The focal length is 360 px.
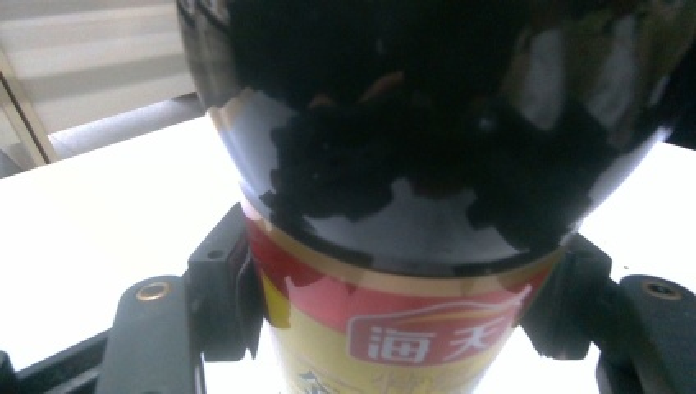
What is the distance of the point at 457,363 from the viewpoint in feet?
0.212

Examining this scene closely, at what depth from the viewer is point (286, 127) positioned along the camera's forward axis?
0.040 meters

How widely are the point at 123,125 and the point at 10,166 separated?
41.8 cm

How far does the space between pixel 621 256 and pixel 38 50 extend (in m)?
1.424

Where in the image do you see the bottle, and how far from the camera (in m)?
(411,164), 0.039 m

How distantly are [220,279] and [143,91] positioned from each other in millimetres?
1502

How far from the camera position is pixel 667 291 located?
6.3 centimetres

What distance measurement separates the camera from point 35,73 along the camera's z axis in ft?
3.433

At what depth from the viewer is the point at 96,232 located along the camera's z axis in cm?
22.4

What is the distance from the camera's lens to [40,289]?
0.619ft

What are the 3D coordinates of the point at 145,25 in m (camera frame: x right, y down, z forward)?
(-0.702, -0.594, 1.222)

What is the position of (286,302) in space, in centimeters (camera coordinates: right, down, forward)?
(-1.1, 1.9, 6.4)

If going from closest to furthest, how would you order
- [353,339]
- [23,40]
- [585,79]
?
[585,79], [353,339], [23,40]

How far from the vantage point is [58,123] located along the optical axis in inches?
44.91

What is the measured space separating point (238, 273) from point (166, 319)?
1.8 cm

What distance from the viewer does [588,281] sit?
7.1 cm

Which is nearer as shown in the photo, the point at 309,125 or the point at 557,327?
the point at 309,125

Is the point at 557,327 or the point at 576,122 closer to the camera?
the point at 576,122
